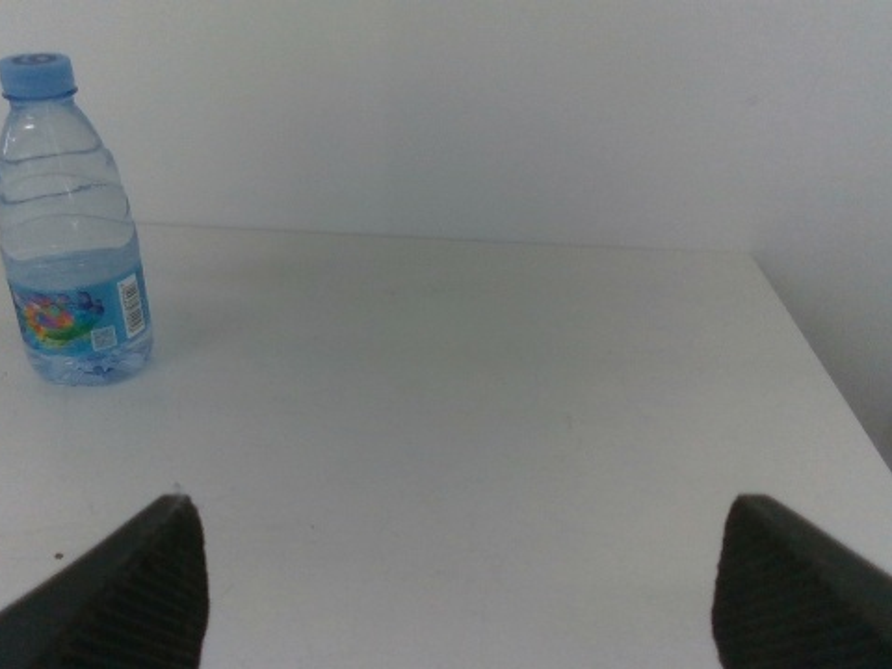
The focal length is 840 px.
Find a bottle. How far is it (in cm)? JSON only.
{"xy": [65, 222], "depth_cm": 40.3}
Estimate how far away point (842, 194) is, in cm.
60.0
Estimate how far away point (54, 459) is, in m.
0.393
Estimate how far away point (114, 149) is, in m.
0.612
